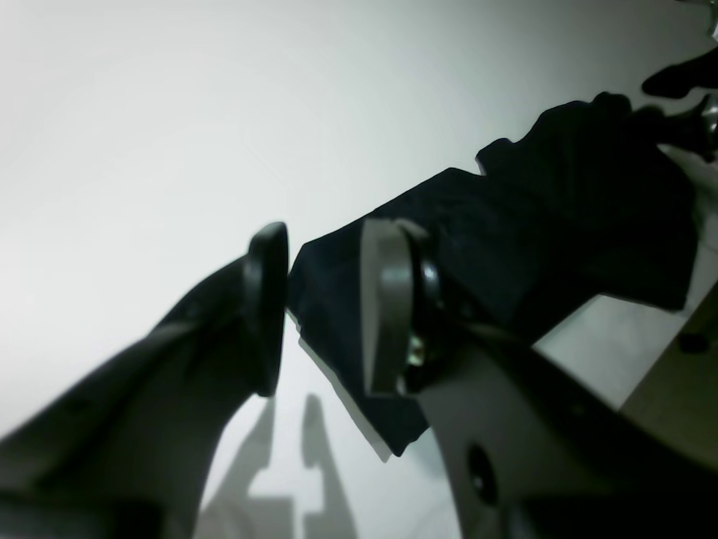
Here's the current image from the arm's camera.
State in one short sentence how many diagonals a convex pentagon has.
A convex pentagon has five diagonals.
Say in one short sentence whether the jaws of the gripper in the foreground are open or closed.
The foreground gripper's jaws are open.
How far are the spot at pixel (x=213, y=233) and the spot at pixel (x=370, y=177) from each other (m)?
0.153m
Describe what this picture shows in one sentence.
A dark piece of clothing lies on a white tabletop, with blurry gripper jaws in the foreground and part of another gripper at the upper right.
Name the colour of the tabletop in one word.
White
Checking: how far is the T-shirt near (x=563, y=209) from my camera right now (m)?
0.386m
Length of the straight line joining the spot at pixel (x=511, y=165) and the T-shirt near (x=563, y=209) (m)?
0.064m
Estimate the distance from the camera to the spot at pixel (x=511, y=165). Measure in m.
0.405m
